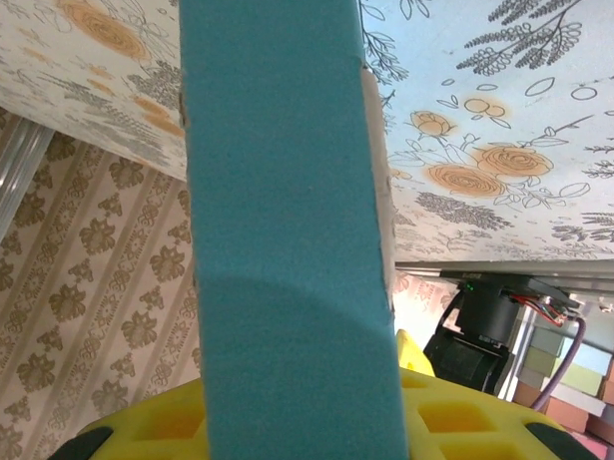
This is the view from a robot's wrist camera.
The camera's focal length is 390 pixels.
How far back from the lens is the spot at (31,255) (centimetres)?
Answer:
The camera is 73.2 centimetres from the spot at (31,255).
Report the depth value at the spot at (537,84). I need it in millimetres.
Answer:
Approximately 110 millimetres.
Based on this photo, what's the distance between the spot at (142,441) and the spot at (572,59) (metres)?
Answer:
It's about 0.126 metres.
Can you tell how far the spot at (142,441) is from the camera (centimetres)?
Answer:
I'd say 6.1 centimetres.
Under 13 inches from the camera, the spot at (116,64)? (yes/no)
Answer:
yes
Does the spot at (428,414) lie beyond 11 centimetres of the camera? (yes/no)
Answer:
no
